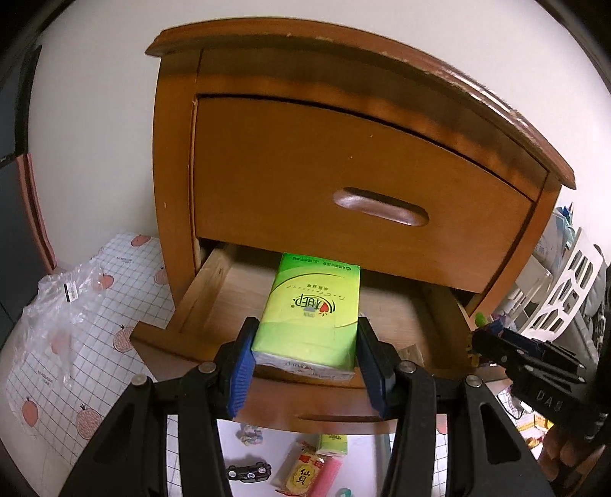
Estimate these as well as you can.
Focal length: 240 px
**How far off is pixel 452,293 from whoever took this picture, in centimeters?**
30.9 centimeters.

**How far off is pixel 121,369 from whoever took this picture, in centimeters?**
31.7 centimeters.

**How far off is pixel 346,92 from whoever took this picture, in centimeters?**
14.7 centimeters.

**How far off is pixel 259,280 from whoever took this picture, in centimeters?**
34.8 centimeters.

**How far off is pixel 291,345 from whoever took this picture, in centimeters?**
10.1 centimeters.

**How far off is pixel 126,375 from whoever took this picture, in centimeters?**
31.3 centimeters.

